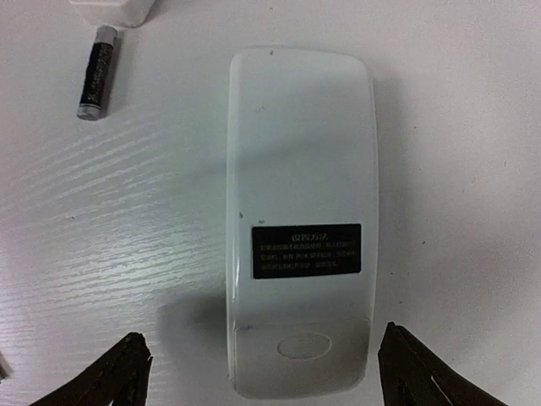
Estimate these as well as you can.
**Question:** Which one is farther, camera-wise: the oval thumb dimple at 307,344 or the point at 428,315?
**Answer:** The point at 428,315.

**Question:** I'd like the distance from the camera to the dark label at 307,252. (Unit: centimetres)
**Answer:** 9.3 centimetres.

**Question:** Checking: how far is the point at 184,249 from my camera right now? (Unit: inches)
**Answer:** 4.3 inches.

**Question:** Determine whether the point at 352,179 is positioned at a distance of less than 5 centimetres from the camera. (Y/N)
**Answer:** N.

